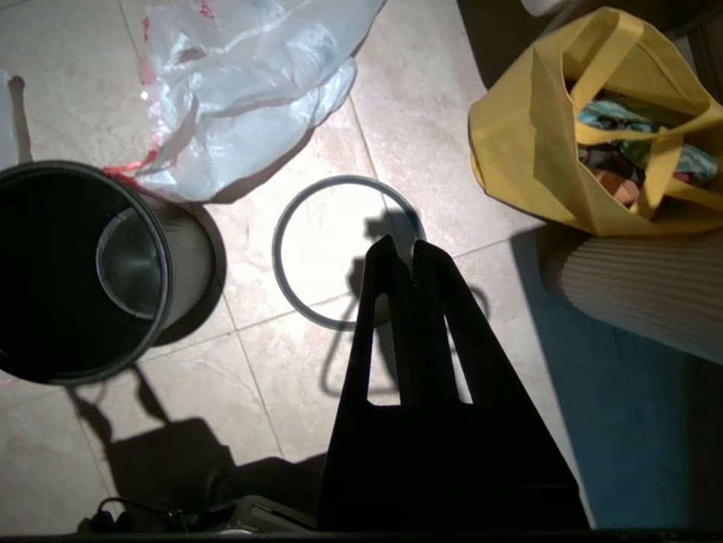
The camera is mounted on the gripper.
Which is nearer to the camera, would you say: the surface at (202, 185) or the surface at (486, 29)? the surface at (202, 185)
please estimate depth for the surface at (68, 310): 70.9 cm
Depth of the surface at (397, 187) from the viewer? 81.2 cm
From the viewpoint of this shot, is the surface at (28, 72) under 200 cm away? yes
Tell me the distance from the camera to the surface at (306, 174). 80.8 cm
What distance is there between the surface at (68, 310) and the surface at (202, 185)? 28.3 cm
